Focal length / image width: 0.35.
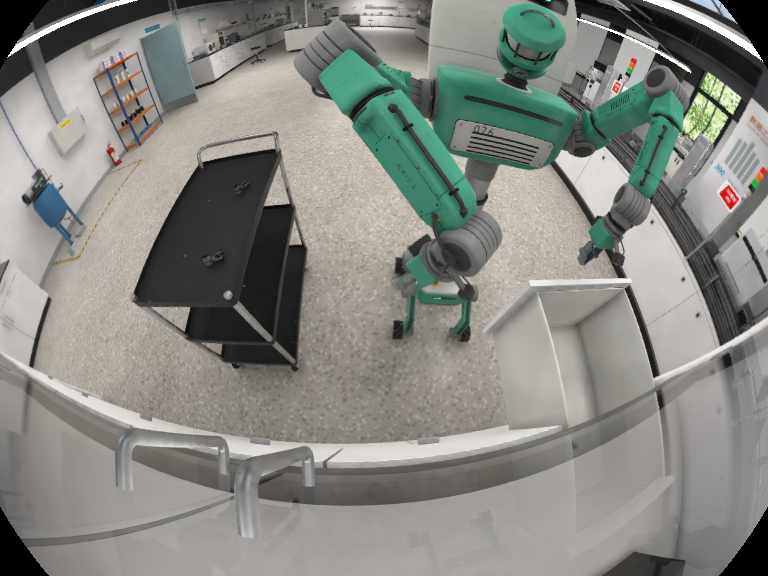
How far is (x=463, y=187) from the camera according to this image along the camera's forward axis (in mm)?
306

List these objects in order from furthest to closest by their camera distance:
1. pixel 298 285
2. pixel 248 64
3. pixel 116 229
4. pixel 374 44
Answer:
pixel 374 44
pixel 248 64
pixel 116 229
pixel 298 285

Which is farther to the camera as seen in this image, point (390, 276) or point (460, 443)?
point (390, 276)

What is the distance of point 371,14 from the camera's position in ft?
34.707

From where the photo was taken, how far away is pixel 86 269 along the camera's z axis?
1.631m

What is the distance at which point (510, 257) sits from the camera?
186.6 cm

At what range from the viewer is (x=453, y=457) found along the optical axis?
394mm

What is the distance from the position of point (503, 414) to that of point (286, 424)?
3.972 feet

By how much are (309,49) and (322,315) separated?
56.48 inches

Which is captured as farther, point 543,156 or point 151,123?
point 151,123

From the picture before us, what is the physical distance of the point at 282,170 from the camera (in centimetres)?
109.3

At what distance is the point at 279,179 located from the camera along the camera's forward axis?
7.258ft

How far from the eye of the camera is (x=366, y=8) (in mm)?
10336

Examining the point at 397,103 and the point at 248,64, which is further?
the point at 248,64

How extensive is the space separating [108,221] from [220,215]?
10.352ft

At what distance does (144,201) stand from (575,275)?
4.530 m

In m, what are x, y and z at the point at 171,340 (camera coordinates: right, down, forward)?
(-1.463, 0.362, 1.402)

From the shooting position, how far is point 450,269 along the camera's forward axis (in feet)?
1.200

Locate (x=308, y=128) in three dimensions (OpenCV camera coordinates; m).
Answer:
(-0.915, -1.934, 2.743)

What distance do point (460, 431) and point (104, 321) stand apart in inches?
114.30

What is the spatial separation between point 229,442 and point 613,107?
1.343m

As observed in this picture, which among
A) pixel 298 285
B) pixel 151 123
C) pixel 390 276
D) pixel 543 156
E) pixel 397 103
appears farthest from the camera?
pixel 151 123

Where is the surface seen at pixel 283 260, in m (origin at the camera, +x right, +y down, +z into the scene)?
(-0.449, -0.123, 1.129)
